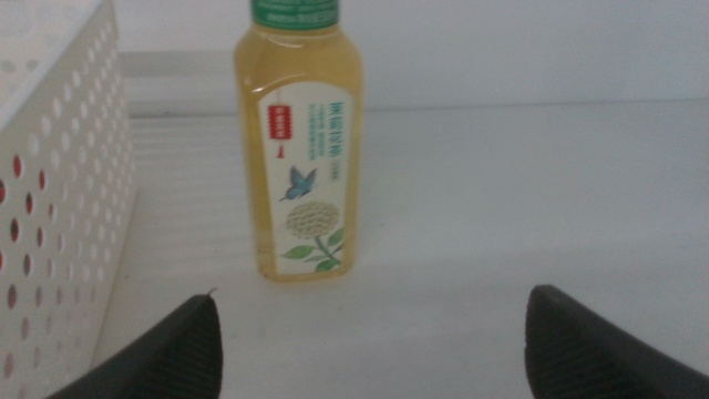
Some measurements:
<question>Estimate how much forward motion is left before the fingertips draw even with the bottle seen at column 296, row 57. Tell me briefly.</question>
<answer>Roughly 12.9 cm ahead of the tips.</answer>
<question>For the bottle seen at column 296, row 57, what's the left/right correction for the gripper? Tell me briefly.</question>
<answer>Something like 3.0 cm to the left.</answer>
